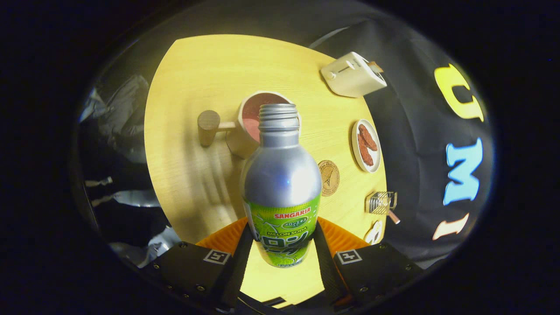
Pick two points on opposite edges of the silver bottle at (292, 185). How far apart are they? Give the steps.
Real span ~ 5.3 cm
Opposite edges: (243, 185), (321, 185)
Apparent span = 321 - 243 = 78 px
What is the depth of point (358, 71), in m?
0.294
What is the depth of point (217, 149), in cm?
22.7
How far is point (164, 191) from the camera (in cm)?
17.4
